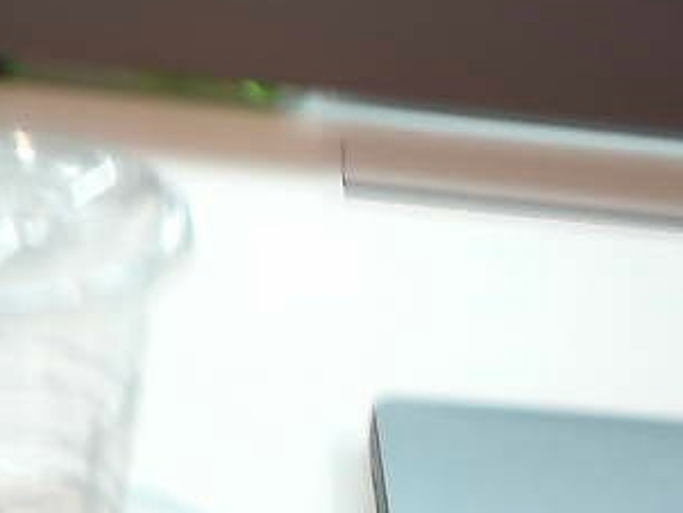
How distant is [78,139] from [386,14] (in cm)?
22.9

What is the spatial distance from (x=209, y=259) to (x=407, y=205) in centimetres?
14.6

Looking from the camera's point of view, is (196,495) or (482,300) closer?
(196,495)

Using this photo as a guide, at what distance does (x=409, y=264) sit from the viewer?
55.5 cm

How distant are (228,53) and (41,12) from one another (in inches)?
5.21

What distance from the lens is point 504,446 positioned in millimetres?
387

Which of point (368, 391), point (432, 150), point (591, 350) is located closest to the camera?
point (368, 391)

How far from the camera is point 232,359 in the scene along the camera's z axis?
17.70 inches

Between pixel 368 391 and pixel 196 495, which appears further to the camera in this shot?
pixel 368 391

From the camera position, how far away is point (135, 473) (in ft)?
1.230

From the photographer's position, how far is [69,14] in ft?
2.325

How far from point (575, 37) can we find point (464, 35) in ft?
0.254

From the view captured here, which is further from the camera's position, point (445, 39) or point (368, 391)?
point (445, 39)

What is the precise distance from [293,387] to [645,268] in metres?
0.248

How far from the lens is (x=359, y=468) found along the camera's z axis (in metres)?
0.395

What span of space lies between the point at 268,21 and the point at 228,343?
32.4cm

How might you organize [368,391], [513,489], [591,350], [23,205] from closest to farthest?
[23,205] → [513,489] → [368,391] → [591,350]

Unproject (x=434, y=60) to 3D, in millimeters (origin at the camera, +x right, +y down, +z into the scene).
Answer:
(66, -140, 728)

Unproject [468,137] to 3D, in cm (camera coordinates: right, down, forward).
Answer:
(9.2, -8.7, 74.8)

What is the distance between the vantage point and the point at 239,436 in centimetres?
40.3

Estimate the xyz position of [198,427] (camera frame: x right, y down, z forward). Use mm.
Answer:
(-56, 67, 403)

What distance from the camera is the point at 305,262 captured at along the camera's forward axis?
0.541 meters

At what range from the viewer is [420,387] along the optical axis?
1.480 ft
